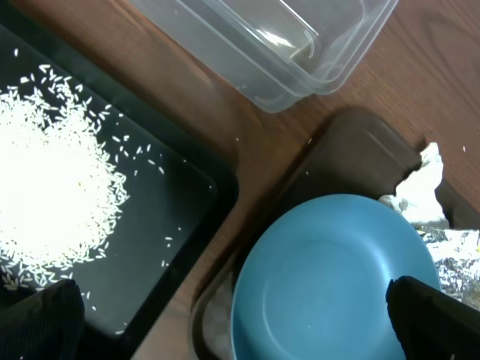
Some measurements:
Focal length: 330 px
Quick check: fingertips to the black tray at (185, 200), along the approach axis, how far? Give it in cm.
about 18.3 cm
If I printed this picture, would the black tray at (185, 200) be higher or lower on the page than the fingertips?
higher
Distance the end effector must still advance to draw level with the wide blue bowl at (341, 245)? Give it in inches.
about 7.5 in
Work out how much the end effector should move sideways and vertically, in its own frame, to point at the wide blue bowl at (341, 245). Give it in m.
0.108 m right, 0.128 m down
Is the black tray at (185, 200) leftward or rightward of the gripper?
left
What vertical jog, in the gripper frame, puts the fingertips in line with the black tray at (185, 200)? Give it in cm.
7.2 cm down
